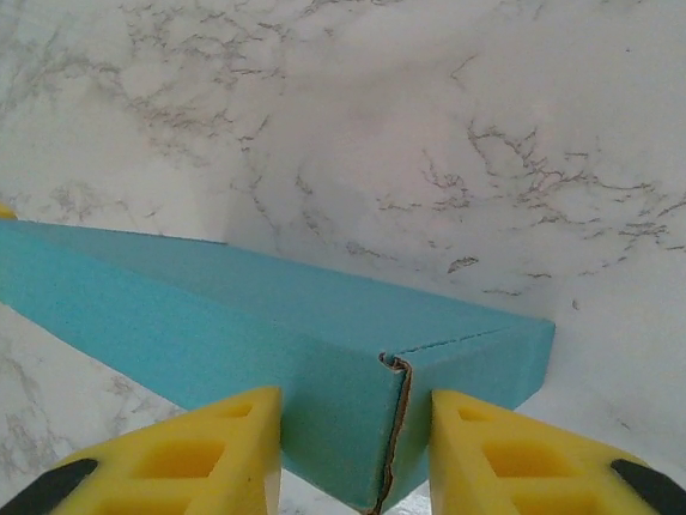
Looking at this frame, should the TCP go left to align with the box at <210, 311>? Yes.
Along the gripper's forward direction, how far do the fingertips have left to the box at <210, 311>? 0.025m.
